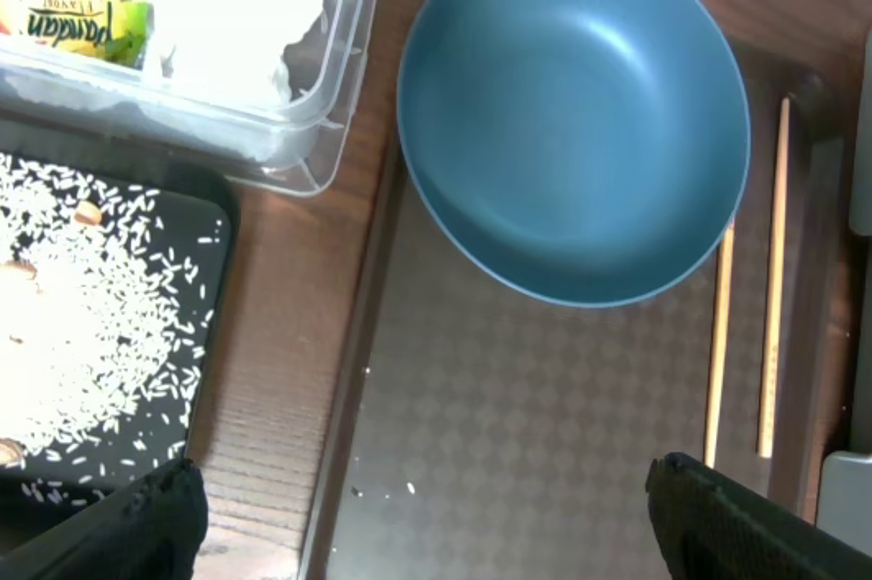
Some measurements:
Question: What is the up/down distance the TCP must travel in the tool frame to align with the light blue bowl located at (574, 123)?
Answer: up by 2.3 centimeters

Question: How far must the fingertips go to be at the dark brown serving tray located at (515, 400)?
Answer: 22.8 centimeters

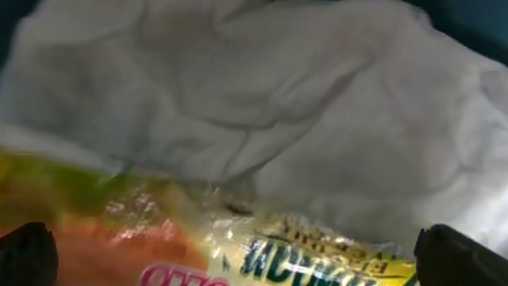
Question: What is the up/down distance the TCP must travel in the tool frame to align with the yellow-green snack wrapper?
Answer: down by 0.4 centimeters

